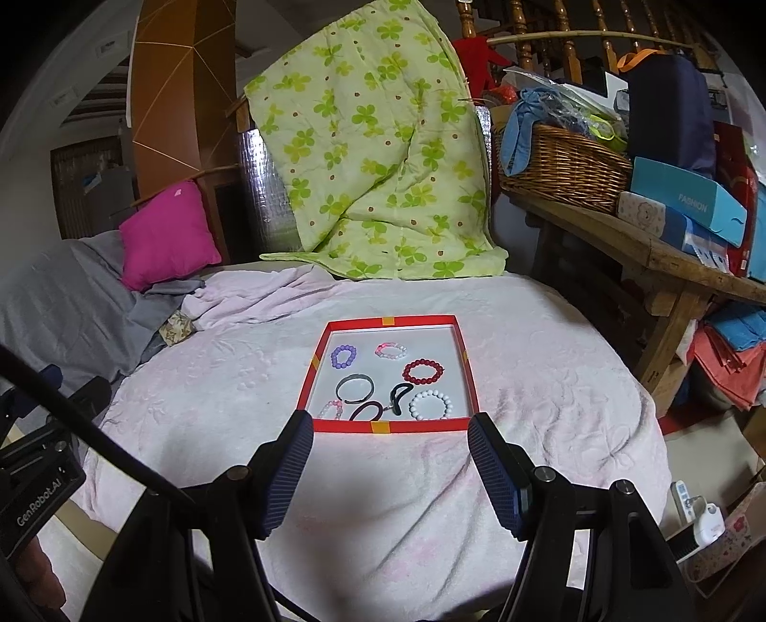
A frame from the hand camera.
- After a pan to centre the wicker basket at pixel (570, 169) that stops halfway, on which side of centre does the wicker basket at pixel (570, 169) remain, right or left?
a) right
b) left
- a
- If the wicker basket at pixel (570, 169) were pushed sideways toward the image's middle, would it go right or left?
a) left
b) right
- a
